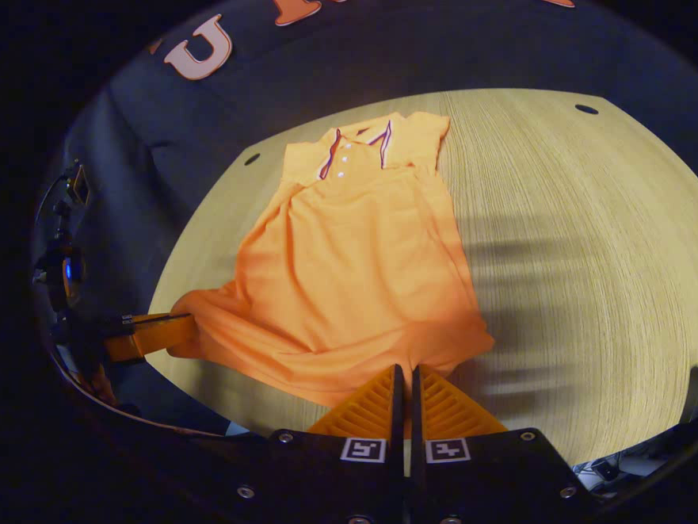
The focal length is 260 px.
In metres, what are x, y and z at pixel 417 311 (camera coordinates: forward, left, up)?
(0.196, -0.054, -0.045)

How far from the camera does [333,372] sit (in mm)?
181

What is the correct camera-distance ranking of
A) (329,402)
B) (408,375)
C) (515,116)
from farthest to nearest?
1. (515,116)
2. (329,402)
3. (408,375)

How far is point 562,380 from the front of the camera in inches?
4.48

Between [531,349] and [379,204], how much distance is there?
0.226 metres

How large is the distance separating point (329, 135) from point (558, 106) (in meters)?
0.485

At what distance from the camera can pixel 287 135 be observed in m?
0.642

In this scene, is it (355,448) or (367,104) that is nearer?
(355,448)

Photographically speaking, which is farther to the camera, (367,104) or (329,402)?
(367,104)

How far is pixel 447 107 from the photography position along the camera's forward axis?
39.7 centimetres

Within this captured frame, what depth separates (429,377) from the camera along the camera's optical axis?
0.124 m

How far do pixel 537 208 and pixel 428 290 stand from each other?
0.150 m

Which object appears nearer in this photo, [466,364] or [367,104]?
[466,364]

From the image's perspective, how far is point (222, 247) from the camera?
1.313 ft

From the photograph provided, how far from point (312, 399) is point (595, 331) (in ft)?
0.775

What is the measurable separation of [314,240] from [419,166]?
16.8 centimetres

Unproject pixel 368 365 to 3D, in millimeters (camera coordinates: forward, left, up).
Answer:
(170, -11, -84)

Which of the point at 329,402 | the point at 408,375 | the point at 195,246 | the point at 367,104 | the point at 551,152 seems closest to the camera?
the point at 408,375

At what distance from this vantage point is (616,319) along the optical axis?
110mm

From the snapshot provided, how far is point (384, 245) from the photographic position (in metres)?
0.247

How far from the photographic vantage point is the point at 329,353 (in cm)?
19.3

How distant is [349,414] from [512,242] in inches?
8.01

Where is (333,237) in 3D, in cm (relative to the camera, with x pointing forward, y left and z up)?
(27.9, 1.7, 3.0)
